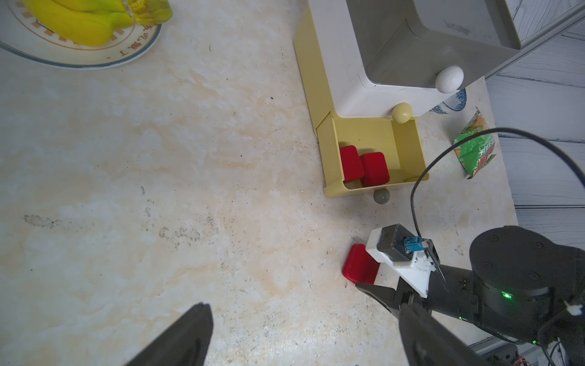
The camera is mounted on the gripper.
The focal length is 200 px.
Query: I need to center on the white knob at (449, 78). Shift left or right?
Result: Right
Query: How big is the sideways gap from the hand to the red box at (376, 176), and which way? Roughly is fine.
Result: 14 centimeters right
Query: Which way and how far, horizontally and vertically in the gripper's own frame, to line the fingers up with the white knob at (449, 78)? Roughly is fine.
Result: 18 centimeters right, 9 centimeters up
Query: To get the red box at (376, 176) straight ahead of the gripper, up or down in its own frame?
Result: Down
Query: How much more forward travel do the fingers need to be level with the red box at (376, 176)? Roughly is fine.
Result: 27 centimeters
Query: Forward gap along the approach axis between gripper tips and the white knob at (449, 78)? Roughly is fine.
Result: 21 centimeters
